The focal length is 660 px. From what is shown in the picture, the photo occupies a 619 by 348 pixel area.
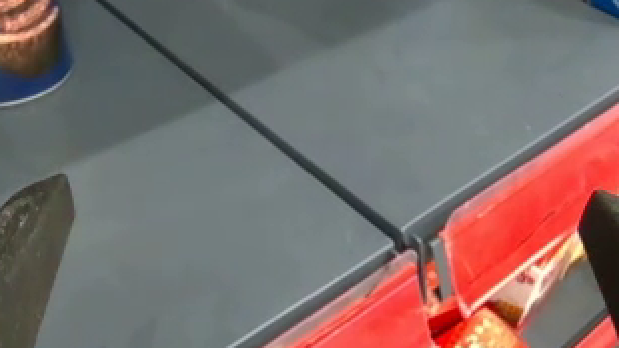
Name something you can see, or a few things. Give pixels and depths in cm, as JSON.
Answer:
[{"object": "shelf", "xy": [235, 75], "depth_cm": 31.2}]

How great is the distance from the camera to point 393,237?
25.1cm

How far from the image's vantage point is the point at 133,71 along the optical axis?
30.9 cm

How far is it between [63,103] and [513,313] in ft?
1.870

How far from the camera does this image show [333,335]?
0.749 feet

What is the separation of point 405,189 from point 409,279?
0.122 ft

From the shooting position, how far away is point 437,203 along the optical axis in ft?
0.862

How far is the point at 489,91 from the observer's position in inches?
12.61

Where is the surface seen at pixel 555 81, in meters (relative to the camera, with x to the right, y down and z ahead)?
(0.118, -0.044, 0.332)

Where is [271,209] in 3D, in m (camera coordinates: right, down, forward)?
(-0.016, 0.014, 0.253)

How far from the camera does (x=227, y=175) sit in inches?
10.41

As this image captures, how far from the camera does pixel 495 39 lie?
1.166 feet

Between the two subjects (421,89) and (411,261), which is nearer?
(411,261)

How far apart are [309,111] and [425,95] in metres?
0.057

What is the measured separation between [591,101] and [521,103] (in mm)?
35

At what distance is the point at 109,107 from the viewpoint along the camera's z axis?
0.952ft

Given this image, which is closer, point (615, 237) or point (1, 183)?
point (615, 237)

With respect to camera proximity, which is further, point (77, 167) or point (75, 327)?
point (77, 167)
